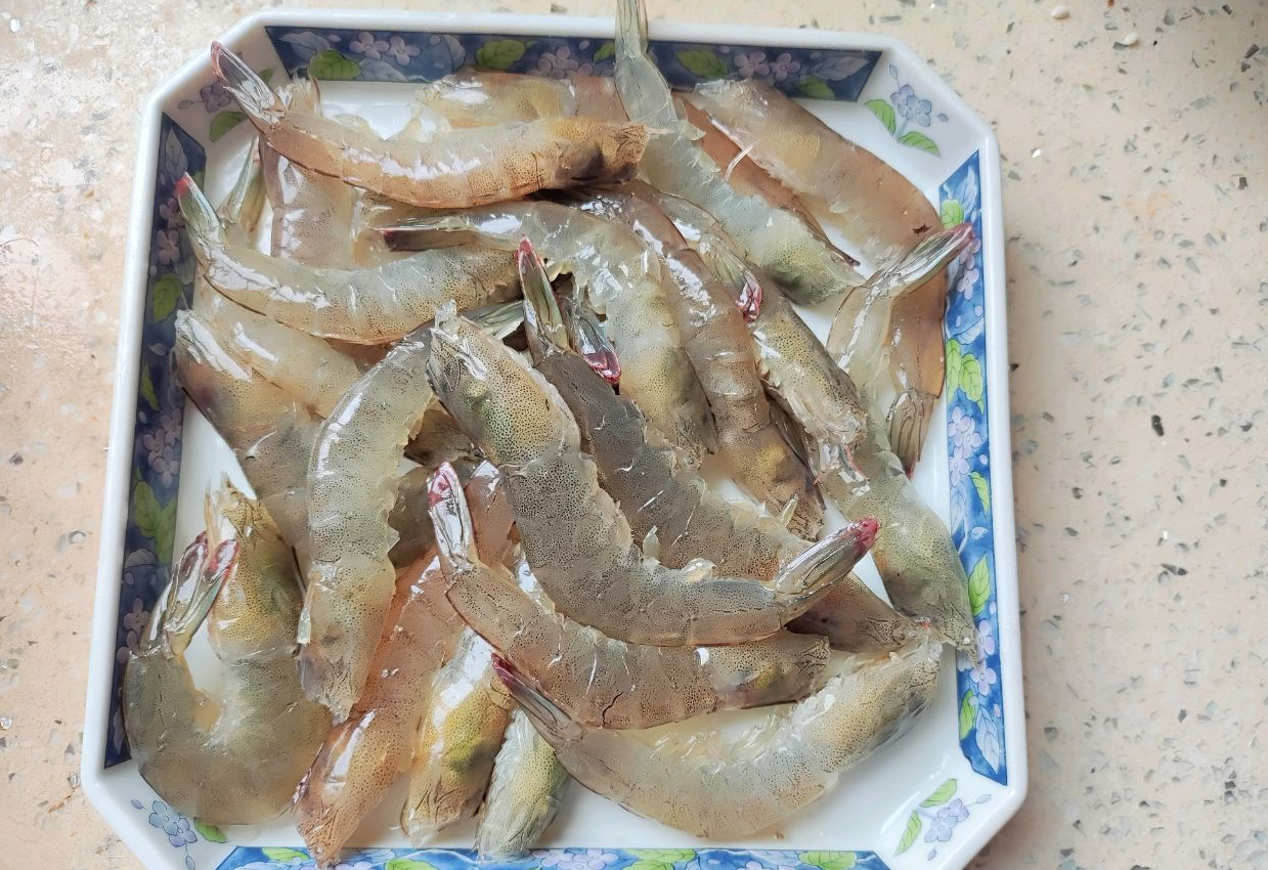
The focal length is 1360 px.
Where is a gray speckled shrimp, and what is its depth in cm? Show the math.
Pixel: (847, 449)
Edges: (668, 198), (969, 647)
Span in the image = sqrt((969 - 668)^2 + (647 - 198)^2) = 541 px
Physical span: about 13.0 cm
Depth = focal length * physical span / span in the image = 1360 * 13.0 / 541 = 32.7 cm
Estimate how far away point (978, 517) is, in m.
0.325
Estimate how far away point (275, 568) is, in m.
0.321
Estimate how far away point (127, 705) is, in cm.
30.7
